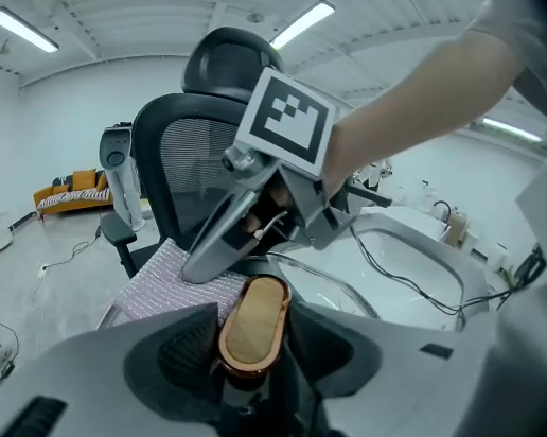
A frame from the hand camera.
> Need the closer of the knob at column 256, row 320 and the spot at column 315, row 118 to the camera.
knob at column 256, row 320
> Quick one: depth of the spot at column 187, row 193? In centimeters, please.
30.0
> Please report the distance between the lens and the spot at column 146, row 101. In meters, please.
1.963
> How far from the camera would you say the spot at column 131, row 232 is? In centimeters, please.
38.7
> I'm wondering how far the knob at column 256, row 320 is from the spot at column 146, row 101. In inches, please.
142.7
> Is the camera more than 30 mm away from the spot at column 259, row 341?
Yes
